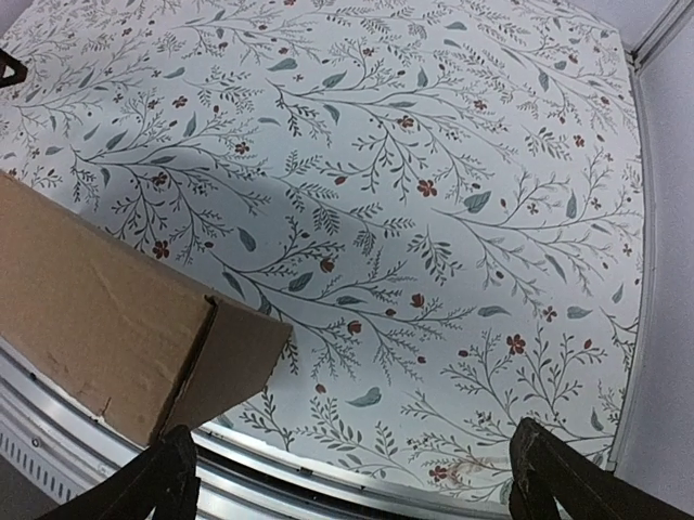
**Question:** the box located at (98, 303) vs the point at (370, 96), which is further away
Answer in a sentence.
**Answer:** Of the pair the box located at (98, 303) and the point at (370, 96), the one farther out is the point at (370, 96).

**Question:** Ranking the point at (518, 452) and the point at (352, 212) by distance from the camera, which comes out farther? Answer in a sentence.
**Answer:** When the point at (518, 452) and the point at (352, 212) are compared by camera distance, the farther is the point at (352, 212).

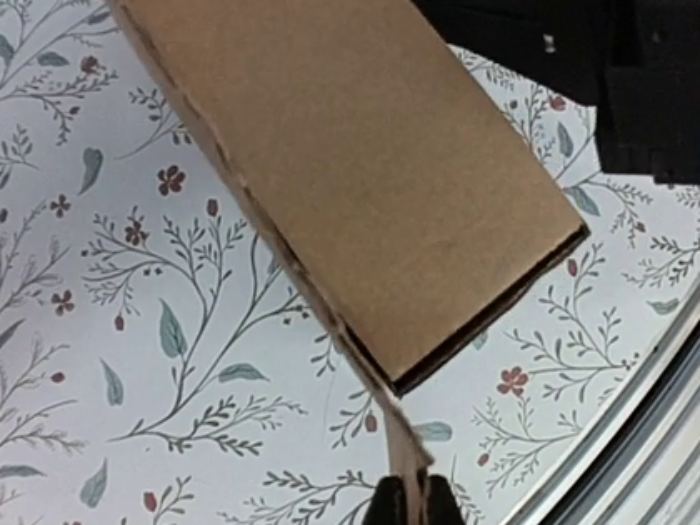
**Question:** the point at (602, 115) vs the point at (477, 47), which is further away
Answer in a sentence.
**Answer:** Of the pair the point at (602, 115) and the point at (477, 47), the one farther out is the point at (477, 47).

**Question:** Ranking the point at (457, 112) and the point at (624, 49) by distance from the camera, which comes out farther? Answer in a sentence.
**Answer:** When the point at (457, 112) and the point at (624, 49) are compared by camera distance, the farther is the point at (457, 112).

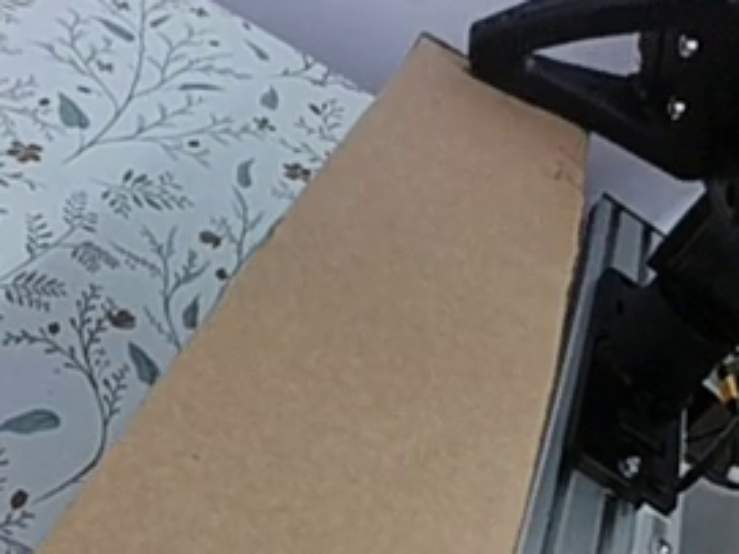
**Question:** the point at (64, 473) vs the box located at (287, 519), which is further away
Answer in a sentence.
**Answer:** Of the pair the point at (64, 473) and the box located at (287, 519), the one farther out is the point at (64, 473).

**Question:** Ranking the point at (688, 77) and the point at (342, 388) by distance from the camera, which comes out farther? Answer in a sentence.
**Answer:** When the point at (688, 77) and the point at (342, 388) are compared by camera distance, the farther is the point at (688, 77).

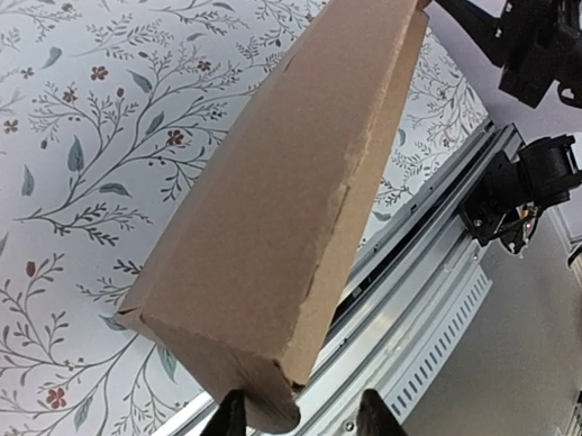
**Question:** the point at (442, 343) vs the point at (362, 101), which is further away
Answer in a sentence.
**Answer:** Of the pair the point at (442, 343) and the point at (362, 101), the one farther out is the point at (442, 343).

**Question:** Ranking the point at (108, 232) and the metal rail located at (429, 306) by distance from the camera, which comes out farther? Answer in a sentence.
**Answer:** When the point at (108, 232) and the metal rail located at (429, 306) are compared by camera distance, the farther is the metal rail located at (429, 306).

